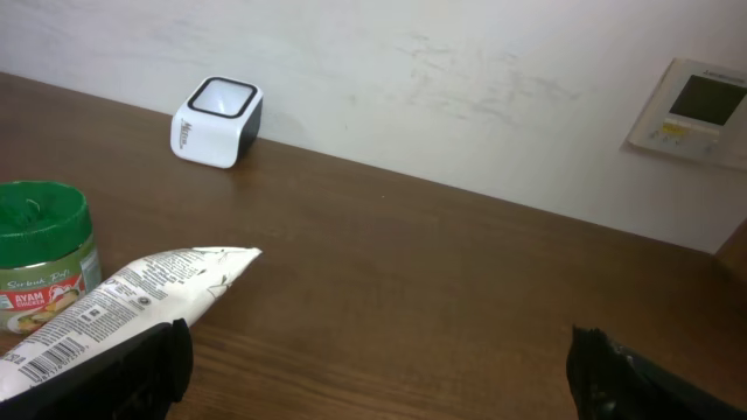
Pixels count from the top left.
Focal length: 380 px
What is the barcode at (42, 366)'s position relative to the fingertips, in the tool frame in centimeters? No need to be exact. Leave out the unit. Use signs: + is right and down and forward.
-17, 8, 7
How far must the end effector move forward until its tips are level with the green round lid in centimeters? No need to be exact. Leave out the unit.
14
